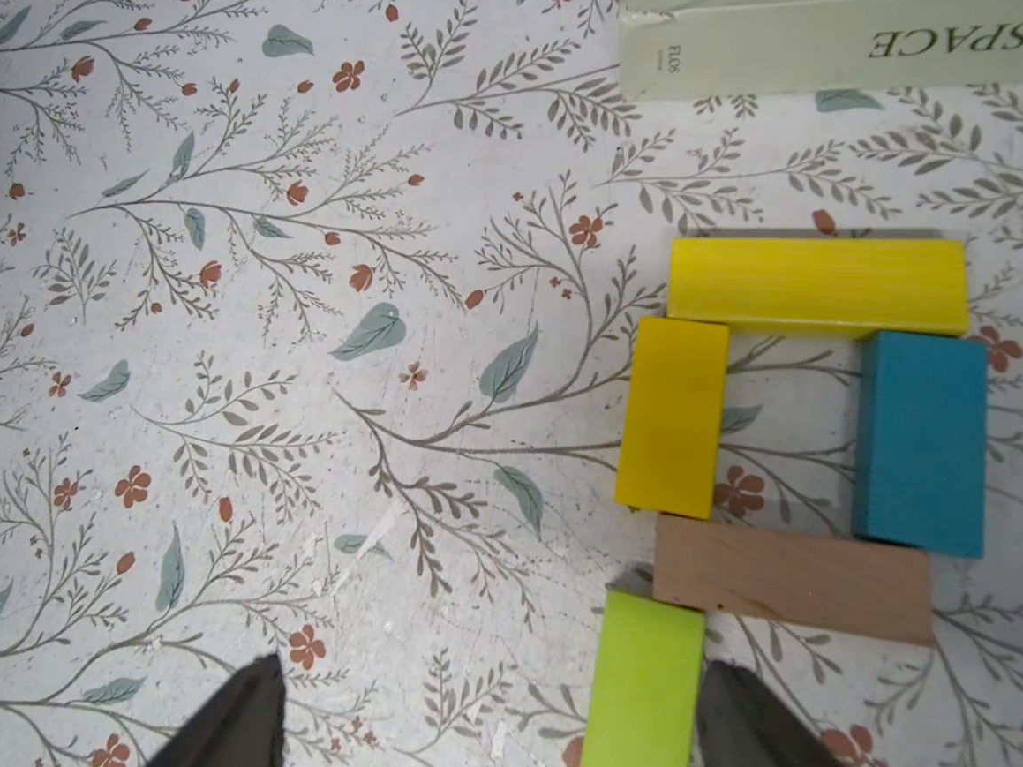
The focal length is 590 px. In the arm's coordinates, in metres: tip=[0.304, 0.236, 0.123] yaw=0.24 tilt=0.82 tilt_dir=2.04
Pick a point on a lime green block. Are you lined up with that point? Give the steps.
Lime green block: pixel (641, 721)
Going straight down, the gripper lands at: (580, 638)
Gap right in the image ≈ 0.019 m
Gap up in the image ≈ -0.020 m
Image right, in the arm's axes = (cos(yaw), sin(yaw)) = (cos(0.24), sin(0.24)) = (0.971, 0.238)
Image up, in the arm's axes = (-sin(yaw), cos(yaw)) = (-0.238, 0.971)
Move = gap right × image right + gap up × image up = 0.019 × (0.971, 0.238) + (-0.020) × (-0.238, 0.971) = (0.023, -0.015) m
Target = tip + move = (0.304, 0.236) + (0.023, -0.015) = (0.327, 0.221) m
Distance to move = √(0.023² + (-0.015)²) = 0.027 m
Lined up (within 0.02 m)? 0.027 ≥ 0.02, so no
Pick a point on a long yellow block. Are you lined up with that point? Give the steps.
Long yellow block: pixel (816, 287)
Going straight down, the gripper lands at: (580, 638)
Gap right in the image ≈ 0.084 m
Gap up in the image ≈ 0.103 m
Image right, in the arm's axes = (cos(yaw), sin(yaw)) = (cos(0.24), sin(0.24)) = (0.971, 0.238)
Image up, in the arm's axes = (-sin(yaw), cos(yaw)) = (-0.238, 0.971)
Move = gap right × image right + gap up × image up = 0.084 × (0.971, 0.238) + 0.103 × (-0.238, 0.971) = (0.057, 0.120) m
Target = tip + move = (0.304, 0.236) + (0.057, 0.120) = (0.361, 0.356) m
Distance to move = √(0.057² + 0.120²) = 0.133 m
Lined up (within 0.02 m)? 0.133 ≥ 0.02, so no
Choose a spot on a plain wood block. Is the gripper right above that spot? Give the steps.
Plain wood block: pixel (792, 589)
Going straight down, the gripper lands at: (580, 638)
Gap right in the image ≈ 0.064 m
Gap up in the image ≈ 0.015 m
Image right, in the arm's axes = (cos(yaw), sin(yaw)) = (cos(0.24), sin(0.24)) = (0.971, 0.238)
Image up, in the arm's axes = (-sin(yaw), cos(yaw)) = (-0.238, 0.971)
Move = gap right × image right + gap up × image up = 0.064 × (0.971, 0.238) + 0.015 × (-0.238, 0.971) = (0.059, 0.030) m
Target = tip + move = (0.304, 0.236) + (0.059, 0.030) = (0.363, 0.266) m
Distance to move = √(0.059² + 0.030²) = 0.066 m
Lined up (within 0.02 m)? 0.066 ≥ 0.02, so no
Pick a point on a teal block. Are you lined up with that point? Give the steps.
Teal block: pixel (921, 441)
Going straight down, the gripper lands at: (580, 638)
Gap right in the image ≈ 0.106 m
Gap up in the image ≈ 0.054 m
Image right, in the arm's axes = (cos(yaw), sin(yaw)) = (cos(0.24), sin(0.24)) = (0.971, 0.238)
Image up, in the arm's axes = (-sin(yaw), cos(yaw)) = (-0.238, 0.971)
Move = gap right × image right + gap up × image up = 0.106 × (0.971, 0.238) + 0.054 × (-0.238, 0.971) = (0.090, 0.078) m
Target = tip + move = (0.304, 0.236) + (0.090, 0.078) = (0.394, 0.314) m
Distance to move = √(0.090² + 0.078²) = 0.119 m
Lined up (within 0.02 m)? 0.119 ≥ 0.02, so no
